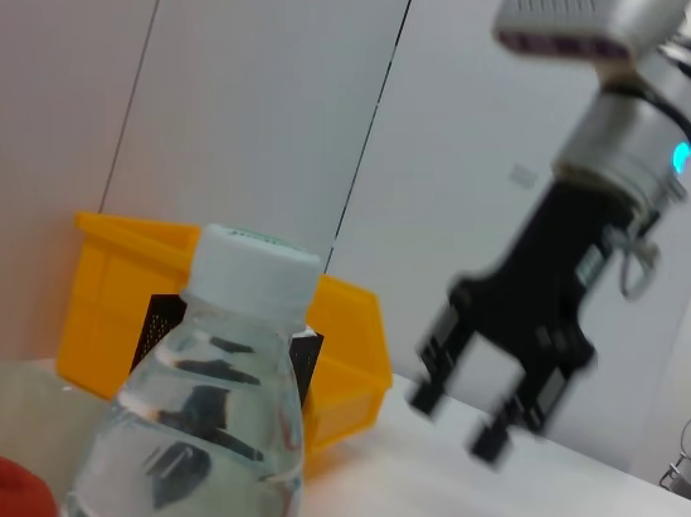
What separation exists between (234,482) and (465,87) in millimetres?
783

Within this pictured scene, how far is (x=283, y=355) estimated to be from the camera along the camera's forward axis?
0.20m

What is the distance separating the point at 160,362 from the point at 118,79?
0.42 m

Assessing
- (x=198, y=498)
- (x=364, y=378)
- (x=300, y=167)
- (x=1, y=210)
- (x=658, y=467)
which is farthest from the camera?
(x=658, y=467)

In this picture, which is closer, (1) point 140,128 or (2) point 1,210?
(2) point 1,210

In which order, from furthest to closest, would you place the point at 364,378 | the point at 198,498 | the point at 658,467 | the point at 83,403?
1. the point at 658,467
2. the point at 364,378
3. the point at 83,403
4. the point at 198,498

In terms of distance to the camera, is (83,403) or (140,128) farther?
(140,128)

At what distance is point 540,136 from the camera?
2.857ft

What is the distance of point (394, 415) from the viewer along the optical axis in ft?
2.43

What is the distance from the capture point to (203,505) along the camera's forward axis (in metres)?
0.17

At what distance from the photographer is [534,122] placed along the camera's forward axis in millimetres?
873

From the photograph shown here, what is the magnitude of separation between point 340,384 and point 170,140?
0.24 metres

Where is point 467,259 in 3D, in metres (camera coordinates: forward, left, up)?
(0.902, -0.144, -0.001)

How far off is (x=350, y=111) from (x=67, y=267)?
0.42 m

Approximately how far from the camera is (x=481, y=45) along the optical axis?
2.928 ft

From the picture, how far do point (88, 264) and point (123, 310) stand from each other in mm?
42

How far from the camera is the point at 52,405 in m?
0.39

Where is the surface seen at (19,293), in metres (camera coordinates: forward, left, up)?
(0.542, 0.228, -0.025)

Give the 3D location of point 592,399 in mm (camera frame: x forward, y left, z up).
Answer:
(854, -273, -156)

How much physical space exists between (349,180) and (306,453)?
50.9cm

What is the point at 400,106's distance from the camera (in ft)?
3.05

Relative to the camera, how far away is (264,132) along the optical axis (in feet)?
2.45

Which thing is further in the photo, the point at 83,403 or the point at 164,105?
the point at 164,105
